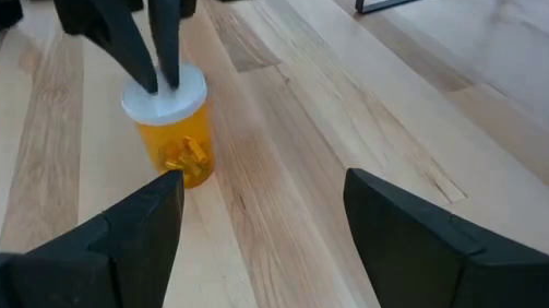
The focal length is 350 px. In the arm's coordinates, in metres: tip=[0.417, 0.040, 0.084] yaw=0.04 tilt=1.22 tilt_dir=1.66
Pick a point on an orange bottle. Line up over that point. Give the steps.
Orange bottle: pixel (167, 133)
Going straight down, the gripper lands at: (281, 305)
Offset right in the picture ≈ -0.050 m
Offset up in the picture ≈ 0.066 m
Picture right, in the arm's axes = (cos(yaw), sin(yaw)) = (cos(0.04), sin(0.04)) = (0.999, 0.040)
Picture up, in the arm's axes = (-sin(yaw), cos(yaw)) = (-0.040, 0.999)
Move = offset right · picture right + offset up · picture up = -0.050 · (0.999, 0.040) + 0.066 · (-0.040, 0.999) = (-0.053, 0.064) m
New position = tip + move = (0.417, 0.040) + (-0.053, 0.064) = (0.364, 0.104) m
Distance to move = √((-0.053)² + 0.064²) = 0.083 m
Lined up before the move (within 0.02 m)? 0.083 ≥ 0.02, so no
